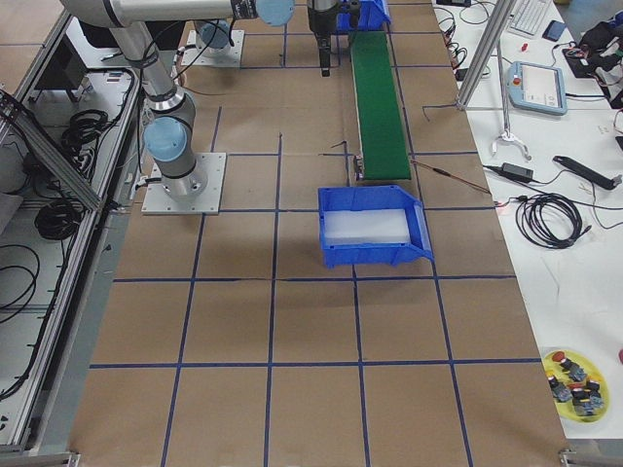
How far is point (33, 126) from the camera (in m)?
1.528
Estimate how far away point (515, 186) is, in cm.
131.0
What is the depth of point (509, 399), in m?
0.896
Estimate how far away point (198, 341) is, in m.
0.977
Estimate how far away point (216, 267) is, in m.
1.086
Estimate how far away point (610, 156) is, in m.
1.376
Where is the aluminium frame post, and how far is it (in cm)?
(496, 22), 110.9 cm
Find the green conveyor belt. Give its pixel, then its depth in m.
(383, 140), 1.236 m
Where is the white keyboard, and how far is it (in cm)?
(528, 20), 177.0 cm
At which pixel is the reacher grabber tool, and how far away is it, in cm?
(506, 135), 142.0 cm
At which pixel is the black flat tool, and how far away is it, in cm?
(596, 177), 131.9 cm
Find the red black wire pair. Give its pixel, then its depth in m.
(439, 171), 1.254 m
